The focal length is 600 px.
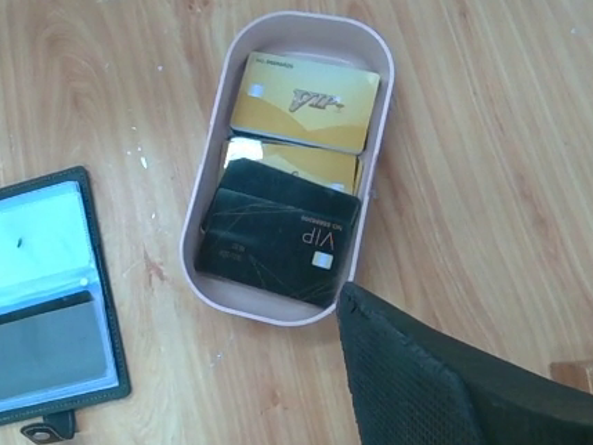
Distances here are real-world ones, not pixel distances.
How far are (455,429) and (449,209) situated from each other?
31.4cm

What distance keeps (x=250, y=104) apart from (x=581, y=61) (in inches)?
8.20

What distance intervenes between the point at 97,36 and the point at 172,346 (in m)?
0.231

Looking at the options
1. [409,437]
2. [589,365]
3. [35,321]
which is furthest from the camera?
[35,321]

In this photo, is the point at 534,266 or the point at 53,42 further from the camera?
the point at 53,42

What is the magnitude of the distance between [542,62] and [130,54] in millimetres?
273

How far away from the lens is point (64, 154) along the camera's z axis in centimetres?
40.1

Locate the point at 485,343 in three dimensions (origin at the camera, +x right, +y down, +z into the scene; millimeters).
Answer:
(108, 71, 378)

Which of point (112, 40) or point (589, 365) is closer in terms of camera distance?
point (589, 365)

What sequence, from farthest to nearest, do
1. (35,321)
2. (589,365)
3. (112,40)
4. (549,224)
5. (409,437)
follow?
(112,40)
(549,224)
(35,321)
(589,365)
(409,437)

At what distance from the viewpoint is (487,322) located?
0.380m

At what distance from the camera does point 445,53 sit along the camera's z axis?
41.4 centimetres

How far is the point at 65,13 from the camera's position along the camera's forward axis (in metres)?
0.423

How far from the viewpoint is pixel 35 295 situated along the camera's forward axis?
14.65 inches

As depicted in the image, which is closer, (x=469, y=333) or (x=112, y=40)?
(x=469, y=333)

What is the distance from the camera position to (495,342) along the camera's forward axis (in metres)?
0.378

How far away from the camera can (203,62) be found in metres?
0.414

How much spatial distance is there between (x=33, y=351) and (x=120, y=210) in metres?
0.109

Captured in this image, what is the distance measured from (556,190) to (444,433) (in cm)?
33.4

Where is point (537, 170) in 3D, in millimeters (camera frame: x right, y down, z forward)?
(144, -32, 399)

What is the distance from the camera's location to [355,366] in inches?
5.39

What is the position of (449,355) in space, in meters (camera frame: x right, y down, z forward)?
(0.024, 0.021, 0.101)

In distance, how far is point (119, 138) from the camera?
403 millimetres
